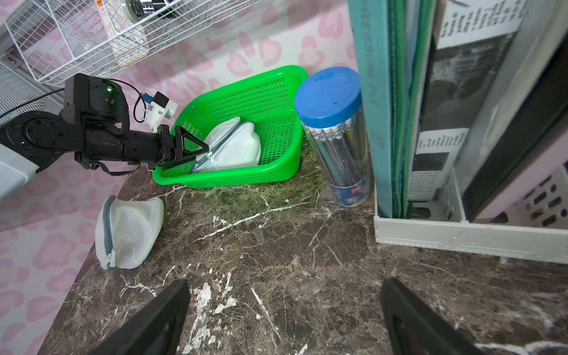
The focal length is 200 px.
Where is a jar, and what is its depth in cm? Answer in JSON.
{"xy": [335, 138], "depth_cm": 20.8}
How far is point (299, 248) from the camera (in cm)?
34.6
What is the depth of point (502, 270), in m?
0.237
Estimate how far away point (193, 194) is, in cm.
52.6
